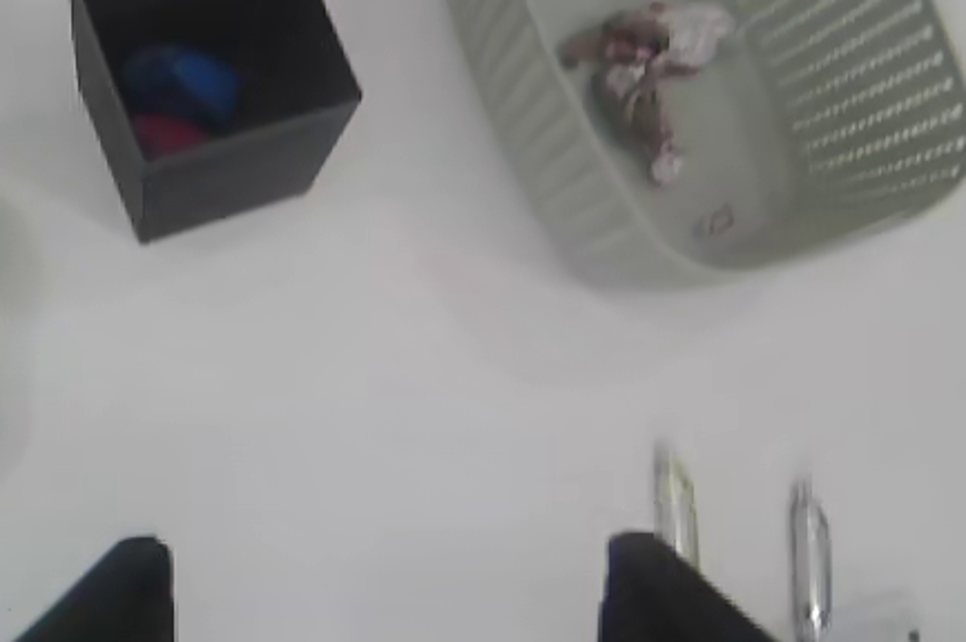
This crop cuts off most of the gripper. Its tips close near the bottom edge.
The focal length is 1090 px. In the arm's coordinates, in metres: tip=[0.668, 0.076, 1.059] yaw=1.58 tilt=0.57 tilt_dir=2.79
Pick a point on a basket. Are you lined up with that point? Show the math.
Basket: pixel (826, 128)
Where the gripper would land: (200, 537)
Error right in the image ~ 0.254 m
Error up in the image ~ 0.172 m
Image right, in the arm's axes = (cos(yaw), sin(yaw)) = (cos(1.58), sin(1.58)) = (-0.009, 1.000)
Image up, in the arm's axes = (-sin(yaw), cos(yaw)) = (-1.000, -0.009)
Move = error right * image right + error up * image up = 0.254 * (-0.009, 1.000) + 0.172 * (-1.000, -0.009) = (-0.174, 0.252) m
New position = tip + move = (0.668, 0.076) + (-0.174, 0.252) = (0.494, 0.328) m
Length of the move = sqrt((-0.174)**2 + 0.252**2) = 0.306 m
Lined up (within 0.02 m)? 0.306 >= 0.02, so no
